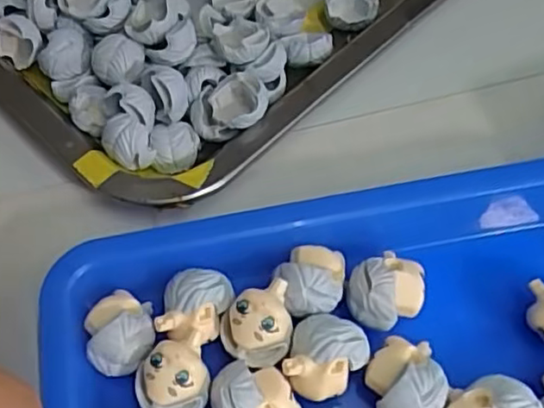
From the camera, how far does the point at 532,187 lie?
0.809 ft

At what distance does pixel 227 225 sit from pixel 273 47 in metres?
0.082

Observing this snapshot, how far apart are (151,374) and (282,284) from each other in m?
0.052

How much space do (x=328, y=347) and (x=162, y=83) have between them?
0.118m

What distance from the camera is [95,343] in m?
0.206

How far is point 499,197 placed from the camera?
24.6 cm

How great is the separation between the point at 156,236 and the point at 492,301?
0.405ft

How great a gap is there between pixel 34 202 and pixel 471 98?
19.7 cm

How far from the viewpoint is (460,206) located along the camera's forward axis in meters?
0.244

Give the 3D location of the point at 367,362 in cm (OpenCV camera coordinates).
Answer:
(2.9, 5.0, 21.4)

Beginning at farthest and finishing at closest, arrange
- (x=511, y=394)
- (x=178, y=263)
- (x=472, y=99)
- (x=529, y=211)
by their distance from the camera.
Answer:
(x=472, y=99) → (x=529, y=211) → (x=178, y=263) → (x=511, y=394)

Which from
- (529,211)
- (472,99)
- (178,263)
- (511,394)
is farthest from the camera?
(472,99)

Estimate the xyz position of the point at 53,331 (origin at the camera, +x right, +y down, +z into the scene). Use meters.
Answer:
(-0.076, 0.044, 0.214)

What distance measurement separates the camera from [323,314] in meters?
0.222

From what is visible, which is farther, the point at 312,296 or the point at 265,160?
the point at 265,160

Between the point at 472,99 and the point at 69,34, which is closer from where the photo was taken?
the point at 69,34

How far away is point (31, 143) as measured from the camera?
0.262m

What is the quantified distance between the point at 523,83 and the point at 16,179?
22.9 centimetres

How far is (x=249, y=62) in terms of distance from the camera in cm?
26.1

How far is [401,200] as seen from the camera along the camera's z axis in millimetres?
239

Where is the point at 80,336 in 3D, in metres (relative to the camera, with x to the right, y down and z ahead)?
(-0.066, 0.045, 0.214)

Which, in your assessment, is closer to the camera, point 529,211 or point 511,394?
point 511,394

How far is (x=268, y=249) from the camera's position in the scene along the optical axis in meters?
0.231
